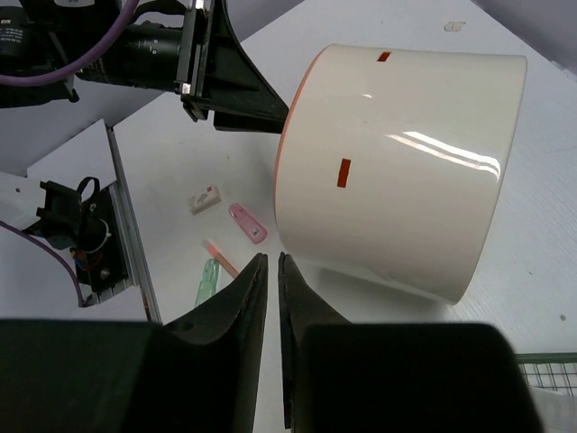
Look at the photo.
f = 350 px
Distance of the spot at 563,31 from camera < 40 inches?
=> Yes.
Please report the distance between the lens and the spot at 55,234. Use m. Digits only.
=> 0.543
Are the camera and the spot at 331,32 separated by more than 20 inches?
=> Yes.
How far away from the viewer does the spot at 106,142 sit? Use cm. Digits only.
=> 75.9
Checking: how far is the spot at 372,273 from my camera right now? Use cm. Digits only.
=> 32.3
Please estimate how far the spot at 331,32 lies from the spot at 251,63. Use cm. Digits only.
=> 43.0
